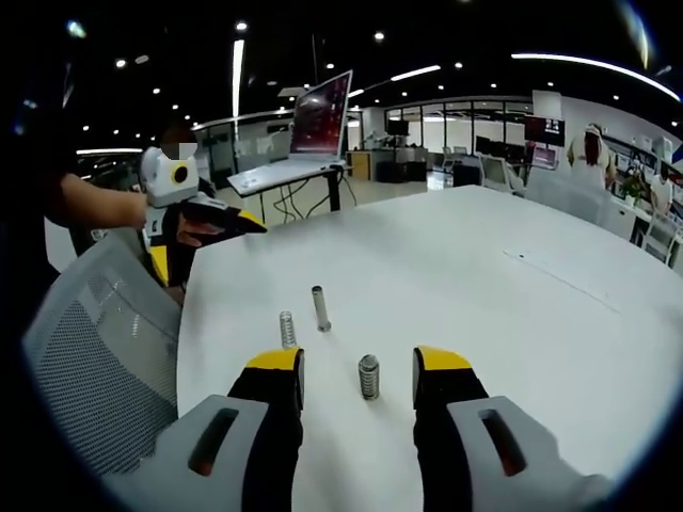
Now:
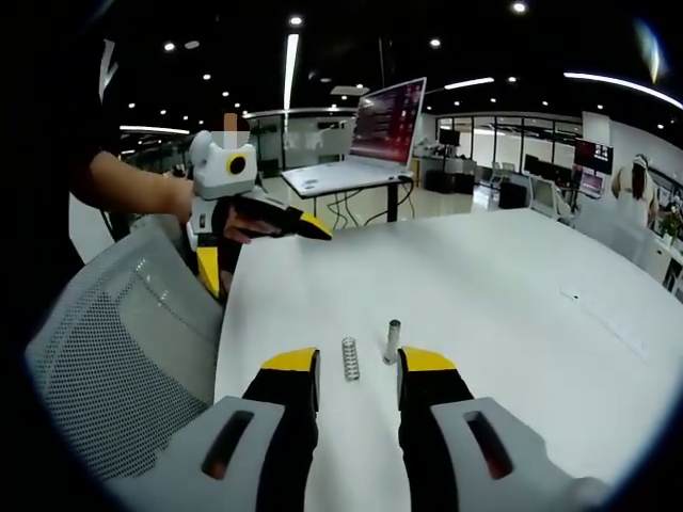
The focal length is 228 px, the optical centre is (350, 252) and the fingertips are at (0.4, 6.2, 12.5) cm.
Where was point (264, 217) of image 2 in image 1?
[209, 219]
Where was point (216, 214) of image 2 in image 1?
[166, 219]
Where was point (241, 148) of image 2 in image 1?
[186, 159]
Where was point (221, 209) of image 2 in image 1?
[171, 216]
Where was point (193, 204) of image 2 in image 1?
[147, 213]
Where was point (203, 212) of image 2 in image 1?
[155, 219]
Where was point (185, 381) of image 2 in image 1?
[150, 375]
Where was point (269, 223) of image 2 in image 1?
[214, 224]
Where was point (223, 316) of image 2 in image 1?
[181, 313]
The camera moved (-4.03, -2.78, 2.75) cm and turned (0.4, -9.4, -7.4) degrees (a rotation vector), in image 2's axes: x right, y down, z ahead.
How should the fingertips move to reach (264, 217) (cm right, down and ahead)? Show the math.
Same point in image 1: (209, 219)
Lens distortion: too large to triangulate
Estimated depth ≈ 27.4 cm
Right of the camera ≈ -11.1 cm
Down from the camera ≈ -4.5 cm
From the fingertips = (right, down, depth) − fingertips = (-11.1, -4.5, 27.4) − (0.4, 6.2, 12.5) = (-11.5, -10.7, 14.9) cm
Between the fingers? no
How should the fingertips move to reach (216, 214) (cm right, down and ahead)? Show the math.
Same point in image 1: (166, 219)
Lens distortion: too large to triangulate
Estimated depth ≈ 22.1 cm
Right of the camera ≈ -15.1 cm
Down from the camera ≈ -4.2 cm
From the fingertips = (right, down, depth) − fingertips = (-15.1, -4.2, 22.1) − (0.4, 6.2, 12.5) = (-15.5, -10.4, 9.6) cm
Between the fingers? no
